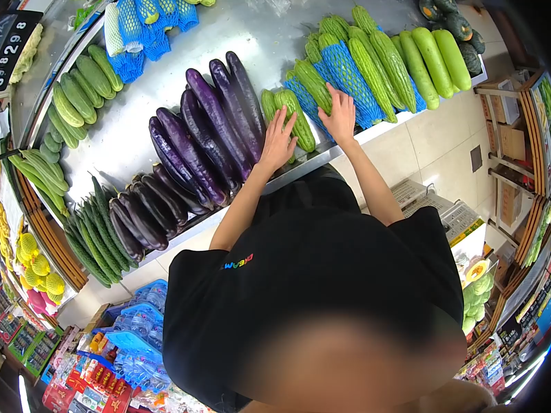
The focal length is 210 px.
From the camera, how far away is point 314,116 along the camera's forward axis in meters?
0.554

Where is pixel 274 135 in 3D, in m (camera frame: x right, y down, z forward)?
(0.000, -0.178, 0.512)

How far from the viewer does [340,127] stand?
17.96 inches

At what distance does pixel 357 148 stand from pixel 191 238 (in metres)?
0.608

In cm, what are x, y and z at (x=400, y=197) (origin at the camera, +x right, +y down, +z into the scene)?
(85.6, -6.3, 126.5)

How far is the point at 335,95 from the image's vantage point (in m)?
0.434

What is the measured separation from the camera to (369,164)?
44.6cm

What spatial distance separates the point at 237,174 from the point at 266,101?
0.737 feet

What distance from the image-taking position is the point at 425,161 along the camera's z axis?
138.1 cm

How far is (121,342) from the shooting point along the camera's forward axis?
4.531ft

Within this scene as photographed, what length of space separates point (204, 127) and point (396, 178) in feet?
4.655

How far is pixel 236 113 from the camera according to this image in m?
0.518

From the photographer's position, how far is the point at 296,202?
49.6 cm

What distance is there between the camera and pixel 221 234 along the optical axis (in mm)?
431

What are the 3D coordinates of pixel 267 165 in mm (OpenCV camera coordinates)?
(-19, -100, 504)
